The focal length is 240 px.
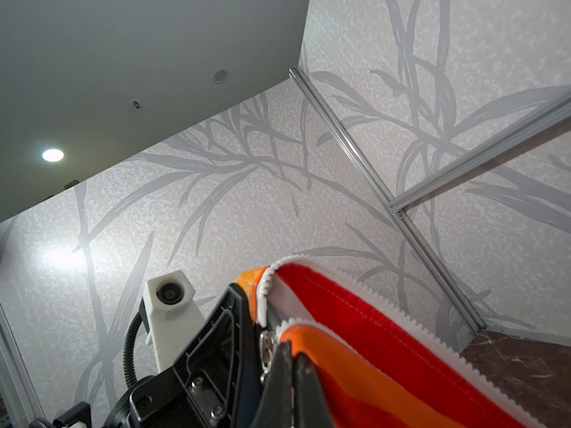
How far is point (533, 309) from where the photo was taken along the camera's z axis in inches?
20.59

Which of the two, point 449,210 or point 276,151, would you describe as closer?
point 449,210

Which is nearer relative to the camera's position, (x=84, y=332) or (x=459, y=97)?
(x=459, y=97)

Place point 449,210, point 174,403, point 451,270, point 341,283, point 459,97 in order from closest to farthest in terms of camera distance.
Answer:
point 341,283
point 174,403
point 459,97
point 449,210
point 451,270

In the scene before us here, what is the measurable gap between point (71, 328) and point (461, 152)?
985mm

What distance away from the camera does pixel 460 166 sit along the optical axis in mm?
473

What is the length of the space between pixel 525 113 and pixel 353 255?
0.47 m

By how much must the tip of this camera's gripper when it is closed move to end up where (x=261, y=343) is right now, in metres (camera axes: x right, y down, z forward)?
(-0.013, 0.010, 0.028)

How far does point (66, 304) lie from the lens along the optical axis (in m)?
0.62

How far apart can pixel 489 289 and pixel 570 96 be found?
0.47 m

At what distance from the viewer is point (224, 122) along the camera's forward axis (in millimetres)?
785

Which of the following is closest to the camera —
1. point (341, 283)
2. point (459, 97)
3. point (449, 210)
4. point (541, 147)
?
point (341, 283)

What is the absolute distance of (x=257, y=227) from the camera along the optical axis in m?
0.71

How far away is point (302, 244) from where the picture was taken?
71.3 centimetres

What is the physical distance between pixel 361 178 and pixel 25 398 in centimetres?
100.0

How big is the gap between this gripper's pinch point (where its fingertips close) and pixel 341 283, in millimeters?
42

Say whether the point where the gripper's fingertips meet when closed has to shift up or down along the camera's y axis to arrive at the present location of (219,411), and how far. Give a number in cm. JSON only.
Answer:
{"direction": "down", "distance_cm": 5.3}

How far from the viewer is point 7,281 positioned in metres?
0.62

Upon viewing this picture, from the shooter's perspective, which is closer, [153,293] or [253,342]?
[253,342]

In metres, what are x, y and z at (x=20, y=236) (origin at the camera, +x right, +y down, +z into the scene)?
(-0.700, 0.055, 0.649)

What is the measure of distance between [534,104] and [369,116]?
353 millimetres

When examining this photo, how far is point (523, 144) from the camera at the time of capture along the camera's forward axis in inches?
15.80

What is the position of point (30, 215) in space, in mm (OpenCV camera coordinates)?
(-689, 4, 665)

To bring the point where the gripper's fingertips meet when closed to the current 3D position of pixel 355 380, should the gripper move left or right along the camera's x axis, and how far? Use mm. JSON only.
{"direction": "right", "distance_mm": 23}

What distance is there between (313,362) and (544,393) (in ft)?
2.00

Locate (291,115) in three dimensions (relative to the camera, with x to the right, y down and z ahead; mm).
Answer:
(22, -312, 816)

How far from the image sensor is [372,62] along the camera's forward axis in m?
0.58
